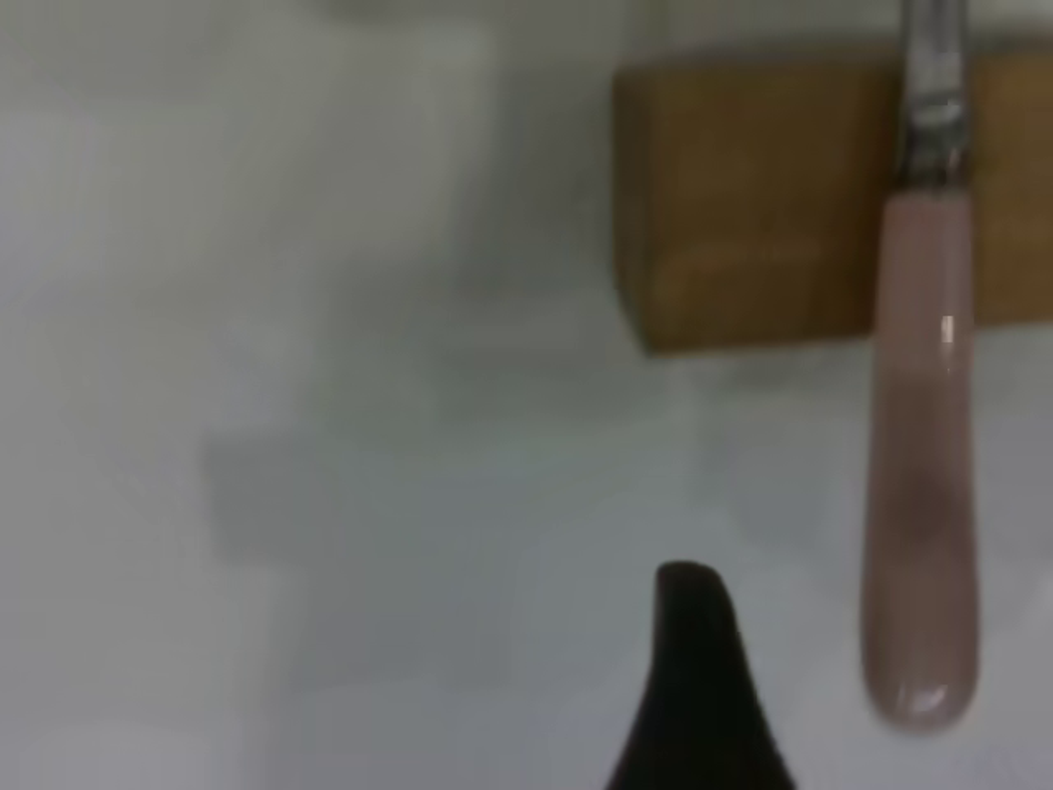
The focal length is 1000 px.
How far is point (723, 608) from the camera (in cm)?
11.2
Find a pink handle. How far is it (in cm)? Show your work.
Position in the image: (918, 575)
Edges: (920, 193), (920, 728)
Apparent size = 728 - 193 = 535 px
Physical size ≈ 6.0 cm
Distance = focal length · physical size / apparent size = 1000 · 6.0 / 535 = 11.2 cm
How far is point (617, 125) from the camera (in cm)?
14.1
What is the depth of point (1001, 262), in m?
0.123
